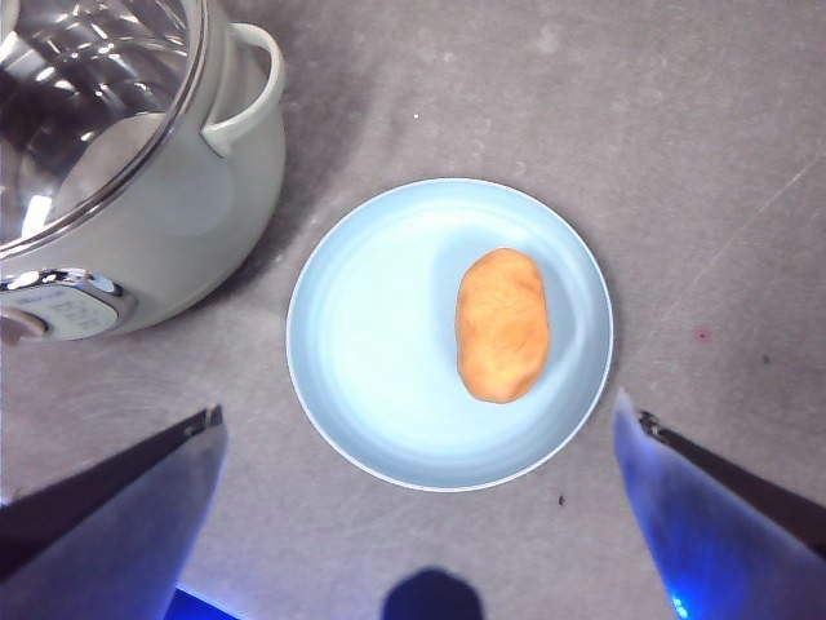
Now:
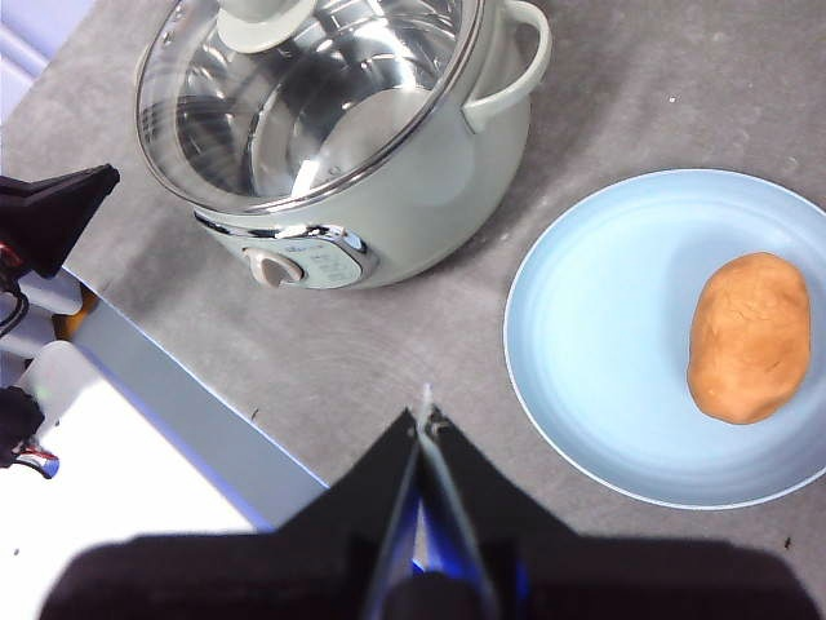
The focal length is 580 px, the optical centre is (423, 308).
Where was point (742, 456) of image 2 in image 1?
[514, 430]
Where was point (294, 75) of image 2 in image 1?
[13, 108]
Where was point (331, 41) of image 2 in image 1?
[52, 69]
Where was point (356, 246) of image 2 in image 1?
[107, 288]
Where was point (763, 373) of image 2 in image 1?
[513, 355]
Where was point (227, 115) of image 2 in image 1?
out of view
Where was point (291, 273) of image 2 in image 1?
[30, 327]
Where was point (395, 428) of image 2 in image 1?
on the gripper
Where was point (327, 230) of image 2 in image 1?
[65, 274]
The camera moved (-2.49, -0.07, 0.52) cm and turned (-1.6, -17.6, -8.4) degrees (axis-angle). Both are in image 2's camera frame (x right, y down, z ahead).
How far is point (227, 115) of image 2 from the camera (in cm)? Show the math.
Match in image 1: out of view, so can't triangulate
Depth ~ 43.4 cm
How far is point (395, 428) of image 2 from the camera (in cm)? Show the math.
Match in image 1: it moves with the camera, so can't triangulate
Depth ~ 11.6 cm
